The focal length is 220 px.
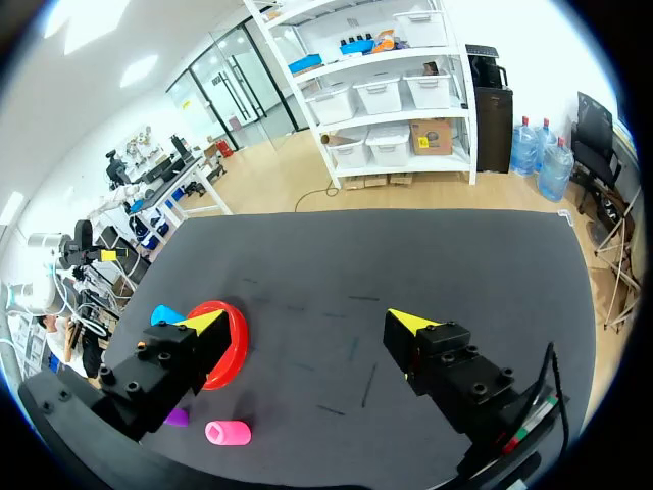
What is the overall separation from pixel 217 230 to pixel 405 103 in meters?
1.319

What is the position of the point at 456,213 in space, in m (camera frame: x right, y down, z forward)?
(0.248, -0.043, 0.316)

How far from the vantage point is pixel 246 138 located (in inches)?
156.56

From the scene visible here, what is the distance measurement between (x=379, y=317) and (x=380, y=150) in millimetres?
1328

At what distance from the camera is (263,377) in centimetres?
25.8

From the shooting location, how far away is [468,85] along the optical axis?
708 mm

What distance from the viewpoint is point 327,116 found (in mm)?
1279

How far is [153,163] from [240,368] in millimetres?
5057

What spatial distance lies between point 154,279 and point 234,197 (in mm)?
2055

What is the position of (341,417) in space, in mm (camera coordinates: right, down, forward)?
(32, 211, 189)

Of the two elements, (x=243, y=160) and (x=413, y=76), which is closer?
(x=413, y=76)

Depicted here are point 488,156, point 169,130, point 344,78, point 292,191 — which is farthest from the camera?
point 169,130

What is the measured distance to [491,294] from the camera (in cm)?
20.8

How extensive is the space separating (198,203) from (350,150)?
259.0 cm

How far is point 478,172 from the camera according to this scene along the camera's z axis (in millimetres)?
1237

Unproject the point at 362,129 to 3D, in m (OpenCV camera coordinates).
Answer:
(0.365, -0.826, 1.452)

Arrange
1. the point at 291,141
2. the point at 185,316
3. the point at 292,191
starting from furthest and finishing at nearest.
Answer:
the point at 291,141 > the point at 292,191 > the point at 185,316

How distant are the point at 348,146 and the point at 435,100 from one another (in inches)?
27.44

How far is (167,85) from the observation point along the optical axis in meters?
3.190

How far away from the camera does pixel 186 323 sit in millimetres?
83

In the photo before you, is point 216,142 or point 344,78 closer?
point 344,78

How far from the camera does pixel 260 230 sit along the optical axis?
500mm

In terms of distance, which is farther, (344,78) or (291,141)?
(291,141)
